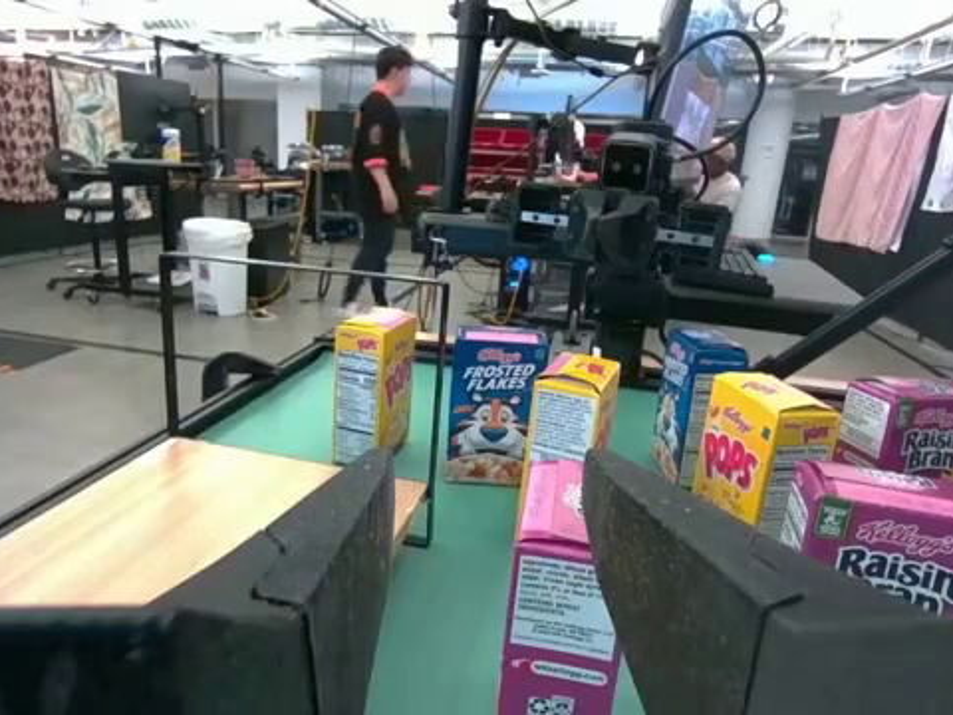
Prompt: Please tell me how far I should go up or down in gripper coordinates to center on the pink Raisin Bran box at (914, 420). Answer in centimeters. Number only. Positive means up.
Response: -11.8

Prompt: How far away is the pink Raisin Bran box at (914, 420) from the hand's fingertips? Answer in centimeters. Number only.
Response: 42.2

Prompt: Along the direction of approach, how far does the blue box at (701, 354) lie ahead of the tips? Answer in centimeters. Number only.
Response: 37.3

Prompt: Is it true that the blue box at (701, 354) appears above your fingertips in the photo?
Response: yes

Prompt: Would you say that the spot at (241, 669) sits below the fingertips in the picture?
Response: yes

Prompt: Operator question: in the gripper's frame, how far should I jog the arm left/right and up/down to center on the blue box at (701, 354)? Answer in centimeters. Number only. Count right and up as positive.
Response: (19.7, -10.7)

